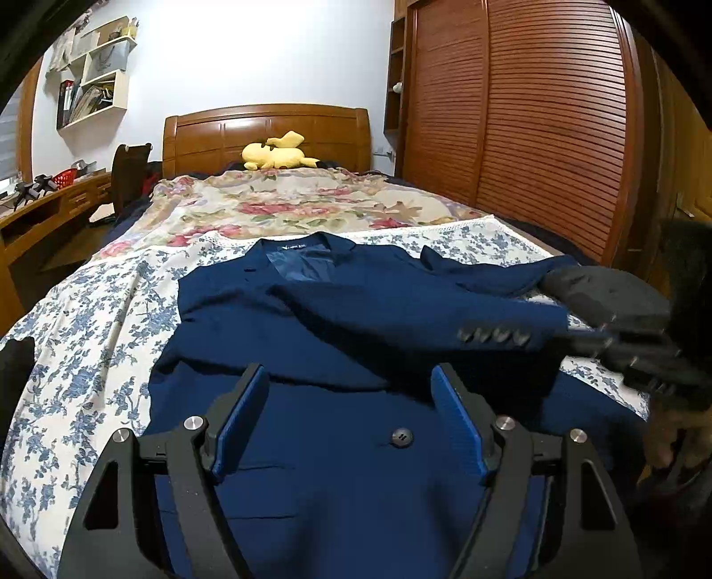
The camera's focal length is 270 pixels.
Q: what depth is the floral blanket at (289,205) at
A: 37.1 inches
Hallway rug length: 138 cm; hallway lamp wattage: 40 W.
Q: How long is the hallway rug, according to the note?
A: The hallway rug is 138 cm long.
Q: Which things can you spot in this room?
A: There is a bed with floral covers, a jacket, a plush toy, a wardrobe, a desk, a chair, wall shelves and some gripper parts.
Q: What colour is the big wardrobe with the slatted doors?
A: The wardrobe is reddish brown.
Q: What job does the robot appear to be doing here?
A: Folding a jacket
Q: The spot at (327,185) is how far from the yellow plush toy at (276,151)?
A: 16.8 inches
